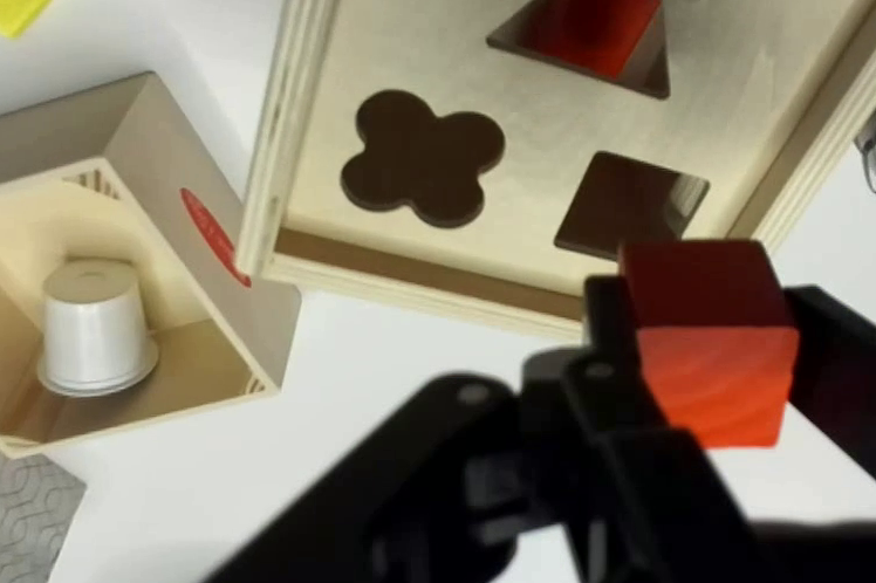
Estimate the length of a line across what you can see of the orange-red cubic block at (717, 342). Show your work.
Physical size ≈ 4.2 cm
Edge pixels: (695, 241), (741, 448)
Size in the image = √((741 - 695)² + (448 - 241)²) = 212 px
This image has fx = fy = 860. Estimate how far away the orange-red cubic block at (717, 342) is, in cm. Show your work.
Distance = focal length · physical size / size in the image = 860 · 4.2 / 212 = 17.0 cm
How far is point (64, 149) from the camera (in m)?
0.30
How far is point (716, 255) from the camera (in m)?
0.17
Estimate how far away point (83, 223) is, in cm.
37.3
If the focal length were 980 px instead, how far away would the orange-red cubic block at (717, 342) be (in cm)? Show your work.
Distance = focal length · physical size / size in the image = 980 · 4.2 / 212 = 19.4 cm
